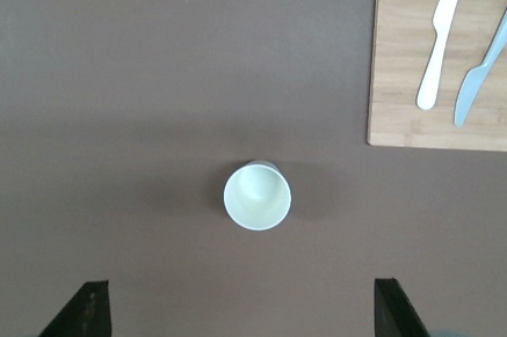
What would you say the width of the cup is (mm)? About 79mm.
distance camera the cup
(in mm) About 547mm.
